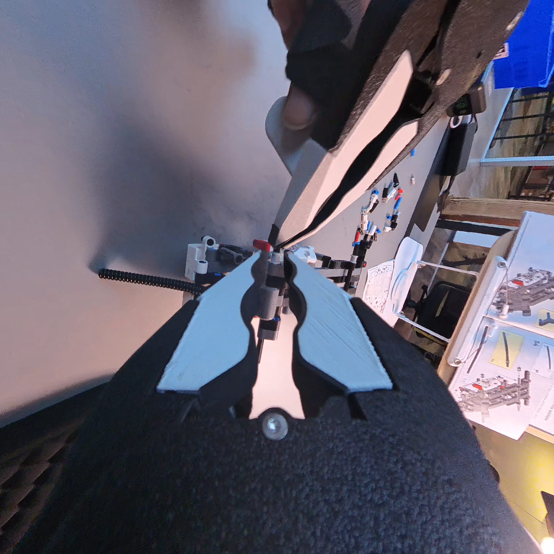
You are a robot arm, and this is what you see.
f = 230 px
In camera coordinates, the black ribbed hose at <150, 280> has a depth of six inches.
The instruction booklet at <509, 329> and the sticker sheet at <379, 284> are nine inches apart.
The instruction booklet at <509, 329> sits sixteen inches from the camera.
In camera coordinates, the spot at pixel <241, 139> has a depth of eight inches.
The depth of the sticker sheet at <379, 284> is nineteen inches.
